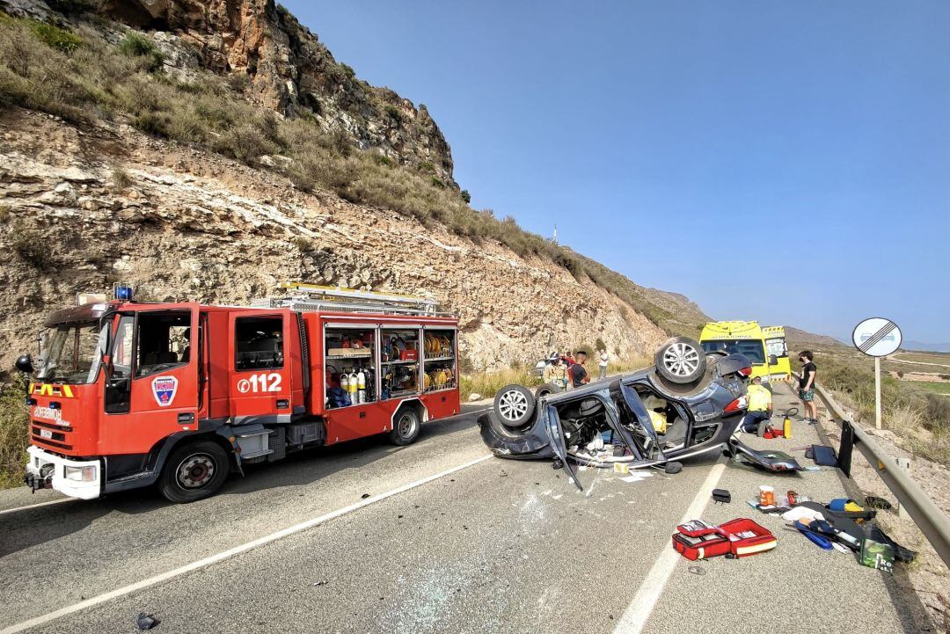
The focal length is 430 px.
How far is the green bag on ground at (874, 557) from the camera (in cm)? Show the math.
Edge pixels: (860, 550), (894, 560)
Actual size ≈ 28.4 cm
Size in the image = sqrt((894 - 860)^2 + (560 - 550)^2) = 35 px
Distance from the camera = focal length * actual size / size in the image = 430 * 28.4 / 35 = 348.9 cm
